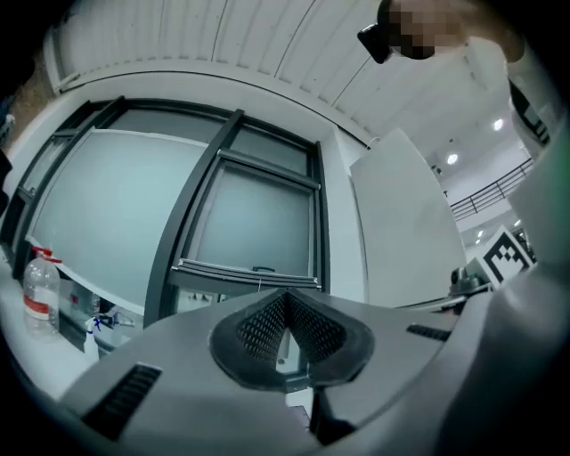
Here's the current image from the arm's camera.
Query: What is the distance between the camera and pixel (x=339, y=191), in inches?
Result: approx. 36in
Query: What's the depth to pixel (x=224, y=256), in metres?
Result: approx. 0.71m
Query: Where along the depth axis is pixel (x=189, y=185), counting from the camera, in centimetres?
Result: approx. 63cm
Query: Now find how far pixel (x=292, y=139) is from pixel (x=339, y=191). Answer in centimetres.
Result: approx. 90cm
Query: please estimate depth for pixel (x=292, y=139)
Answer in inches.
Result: approx. 53in
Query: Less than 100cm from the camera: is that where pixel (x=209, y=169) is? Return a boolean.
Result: true
